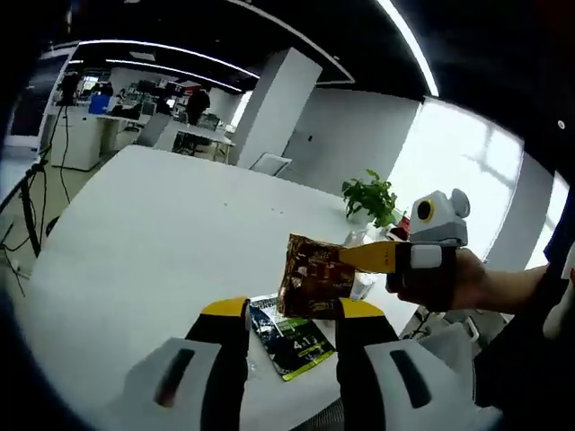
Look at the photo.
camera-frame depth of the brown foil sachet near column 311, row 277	13.9 centimetres.
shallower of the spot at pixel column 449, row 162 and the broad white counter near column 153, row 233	The broad white counter near column 153, row 233.
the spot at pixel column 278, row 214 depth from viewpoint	73.9 centimetres.
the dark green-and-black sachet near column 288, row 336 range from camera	26.5 centimetres.
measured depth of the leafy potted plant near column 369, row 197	103.2 centimetres.
